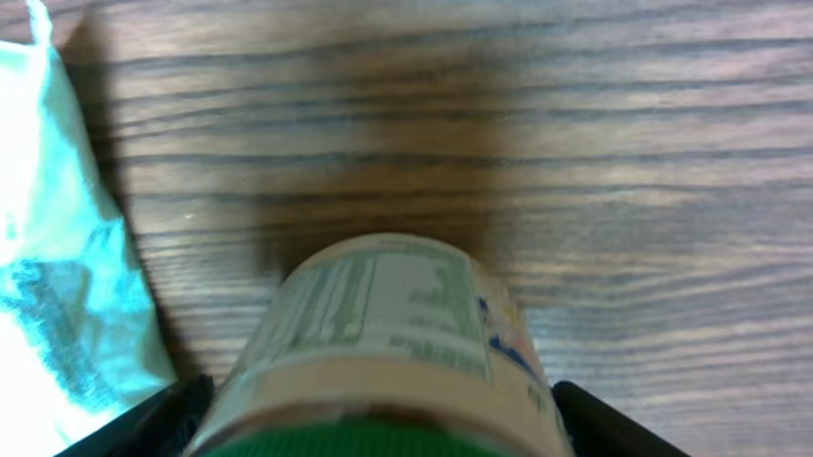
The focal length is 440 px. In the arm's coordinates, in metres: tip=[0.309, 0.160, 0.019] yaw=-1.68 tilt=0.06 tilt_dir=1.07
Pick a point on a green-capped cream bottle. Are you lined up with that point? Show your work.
Green-capped cream bottle: pixel (383, 352)
Going straight down, the gripper lands at: (384, 331)
Gap right in the picture ≈ 0.002 m
Gap up in the picture ≈ 0.029 m (as if seen from straight overhead; perspective puts the point's pixel below the landing spot)
Picture right, in the arm's axes = (cos(yaw), sin(yaw)) = (cos(-1.68), sin(-1.68)) = (-0.109, -0.994)
Picture up, in the arm's axes = (-sin(yaw), cos(yaw)) = (0.994, -0.109)
Move = gap right × picture right + gap up × picture up = 0.002 × (-0.109, -0.994) + 0.029 × (0.994, -0.109) = (0.029, -0.005) m
Target = tip + move = (0.309, 0.160) + (0.029, -0.005) = (0.338, 0.155) m
Distance to move = √(0.029² + (-0.005)²) = 0.029 m
Lined up (within 0.02 m)? 0.029 ≥ 0.02, so no
